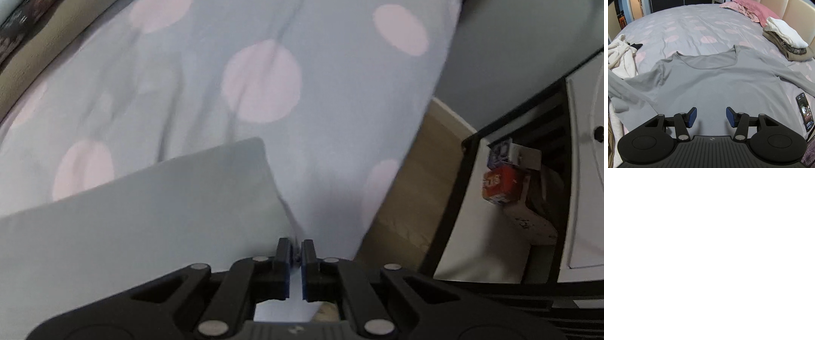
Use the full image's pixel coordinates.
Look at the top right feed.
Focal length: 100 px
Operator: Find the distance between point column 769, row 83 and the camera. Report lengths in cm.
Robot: The depth is 28.5 cm.
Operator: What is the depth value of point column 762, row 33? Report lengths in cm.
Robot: About 53.7 cm from the camera.
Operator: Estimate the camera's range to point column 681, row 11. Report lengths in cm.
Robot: The depth is 73.3 cm.
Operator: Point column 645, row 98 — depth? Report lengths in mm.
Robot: I'd estimate 198 mm.
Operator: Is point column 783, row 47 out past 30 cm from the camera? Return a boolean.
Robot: True
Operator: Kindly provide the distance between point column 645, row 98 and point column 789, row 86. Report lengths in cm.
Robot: They're about 48.7 cm apart.
